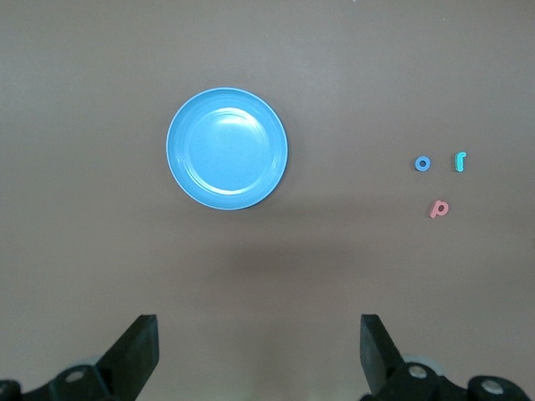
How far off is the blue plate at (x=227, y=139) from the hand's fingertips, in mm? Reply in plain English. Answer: Measured at the fingertips, my distance to the blue plate is 442 millimetres.
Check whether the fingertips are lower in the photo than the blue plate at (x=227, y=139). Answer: Yes.
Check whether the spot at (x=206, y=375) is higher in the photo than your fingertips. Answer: No.
